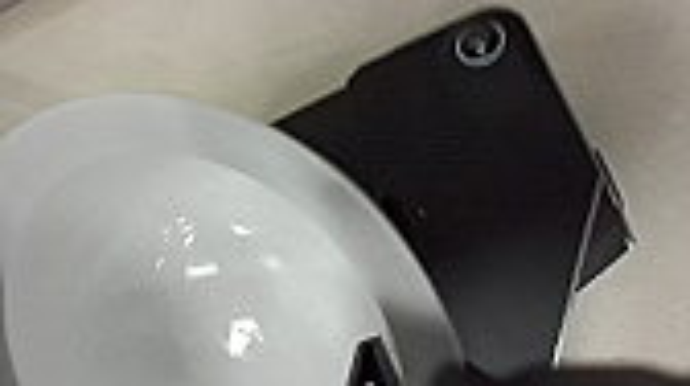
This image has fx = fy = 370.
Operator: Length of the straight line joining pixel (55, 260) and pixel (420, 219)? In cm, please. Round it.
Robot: 34 centimeters.
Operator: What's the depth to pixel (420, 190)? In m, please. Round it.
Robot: 0.43 meters.
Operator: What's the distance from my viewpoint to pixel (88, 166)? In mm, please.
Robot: 165 millimeters.
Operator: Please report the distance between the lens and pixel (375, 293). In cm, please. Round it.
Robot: 17 centimeters.
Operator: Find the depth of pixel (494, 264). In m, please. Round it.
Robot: 0.38 meters.
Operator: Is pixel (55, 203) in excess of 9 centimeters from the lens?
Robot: Yes.
